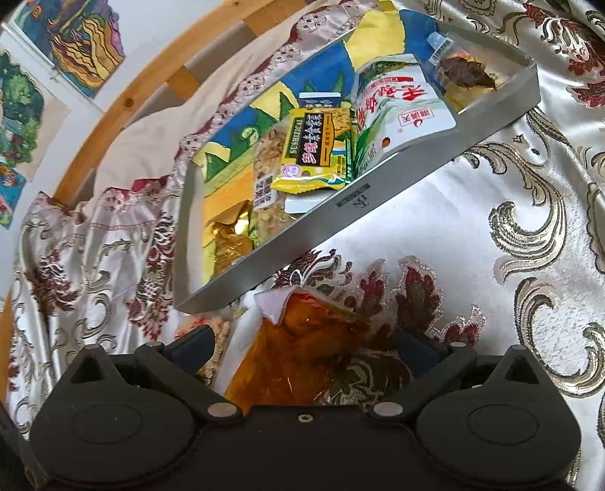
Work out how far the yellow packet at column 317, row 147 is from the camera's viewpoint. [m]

approx. 0.194 metres

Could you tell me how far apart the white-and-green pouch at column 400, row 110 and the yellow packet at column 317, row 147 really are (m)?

approx. 0.067 metres

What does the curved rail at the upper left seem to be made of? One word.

Wood

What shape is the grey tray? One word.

Rectangular

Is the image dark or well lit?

Well lit

